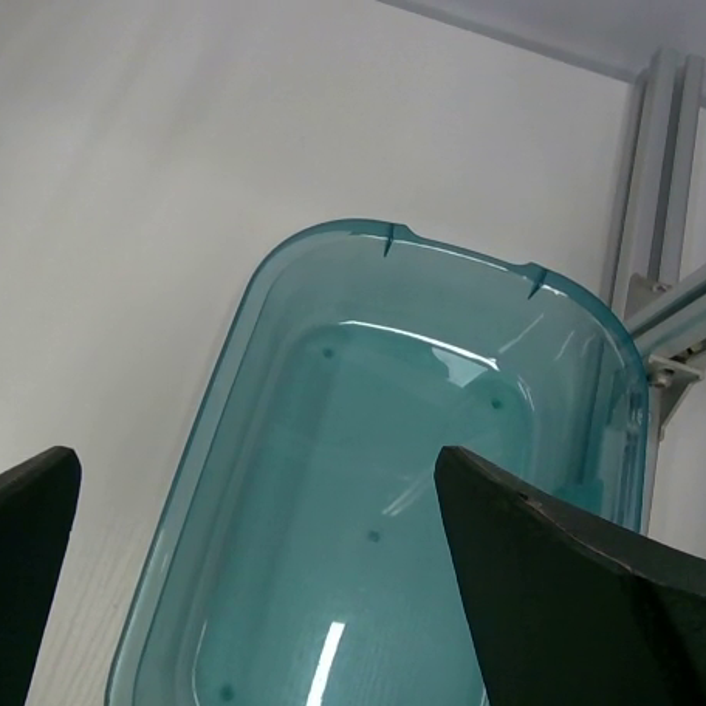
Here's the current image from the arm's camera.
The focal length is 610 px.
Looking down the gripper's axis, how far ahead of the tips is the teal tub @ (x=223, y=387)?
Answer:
~142 millimeters
